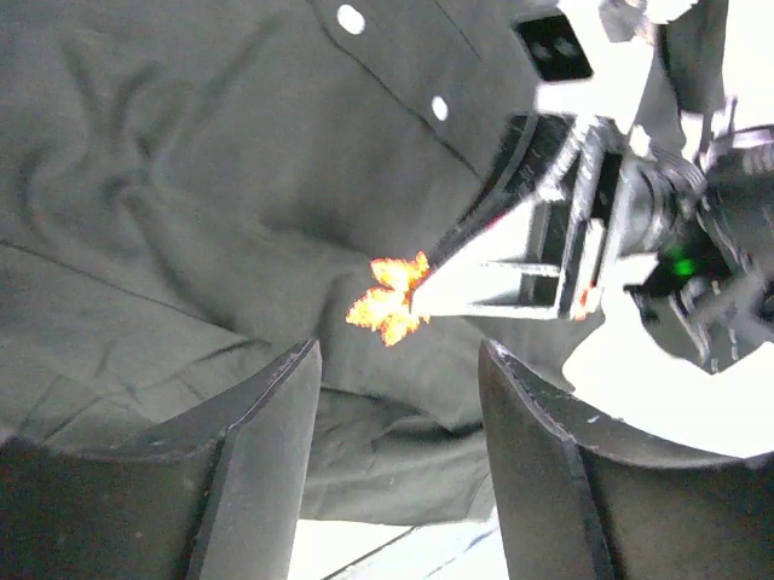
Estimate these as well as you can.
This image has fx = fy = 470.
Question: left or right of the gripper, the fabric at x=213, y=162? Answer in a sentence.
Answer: With the gripper as reference, the fabric at x=213, y=162 sits to the left.

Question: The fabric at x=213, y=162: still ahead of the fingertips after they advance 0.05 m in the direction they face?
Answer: yes

